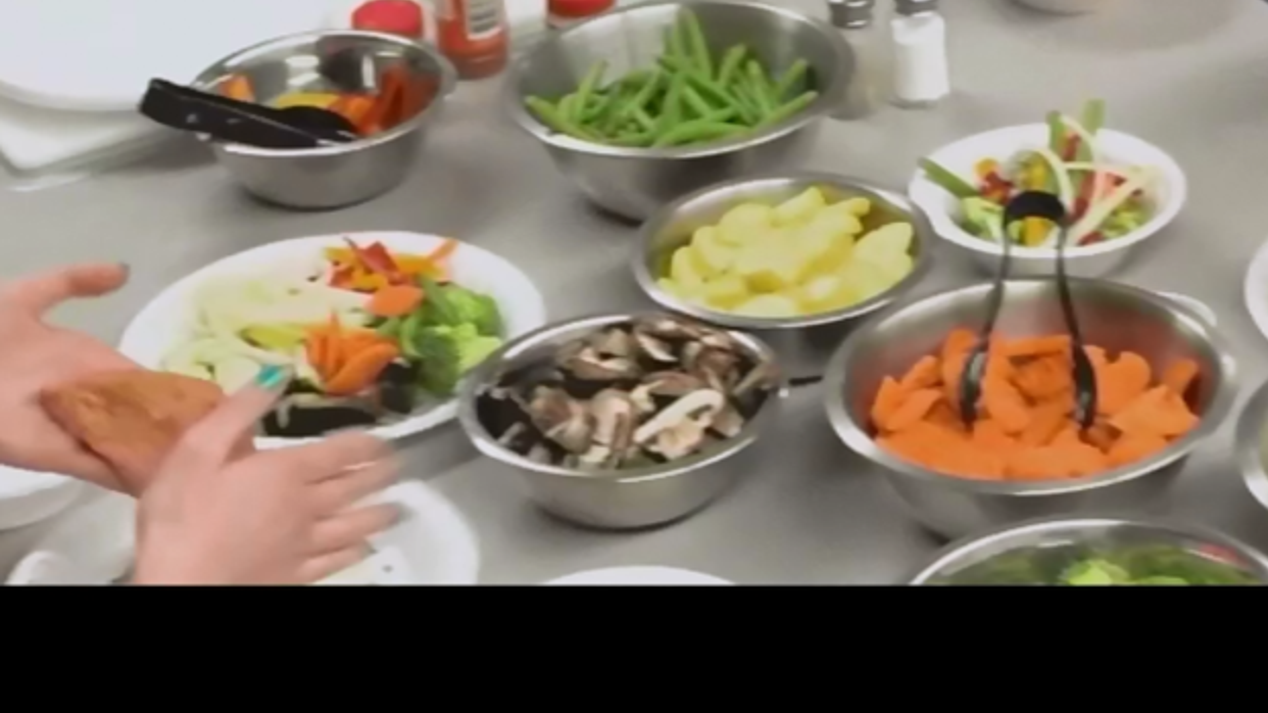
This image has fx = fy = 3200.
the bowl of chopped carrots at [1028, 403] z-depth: 1.64 m.
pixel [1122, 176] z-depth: 1.84 m.
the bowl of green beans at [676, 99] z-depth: 1.90 m.
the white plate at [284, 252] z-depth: 1.80 m.
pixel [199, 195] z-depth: 1.89 m.
